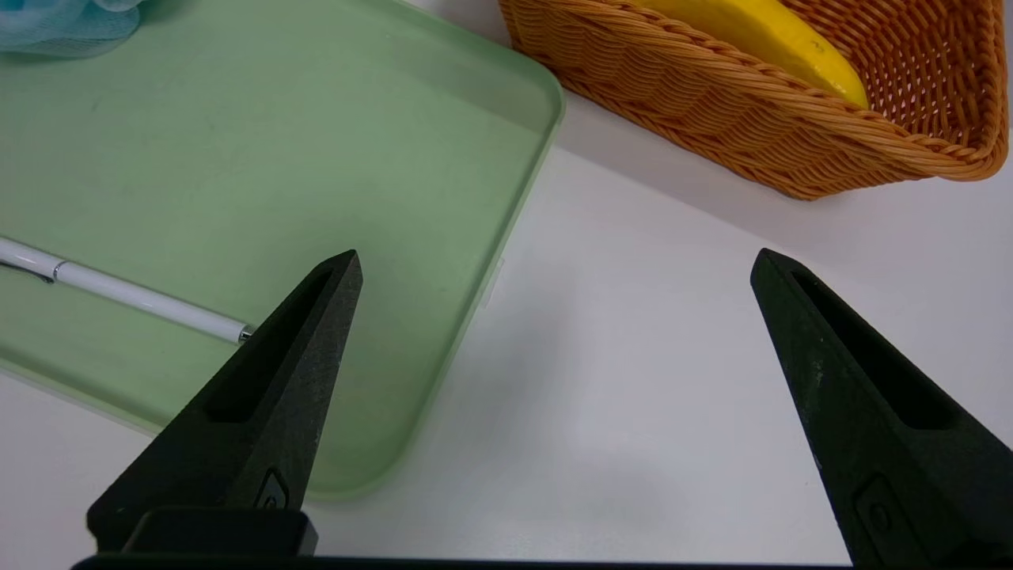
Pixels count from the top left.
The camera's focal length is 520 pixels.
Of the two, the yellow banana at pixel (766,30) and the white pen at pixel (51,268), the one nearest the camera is the white pen.
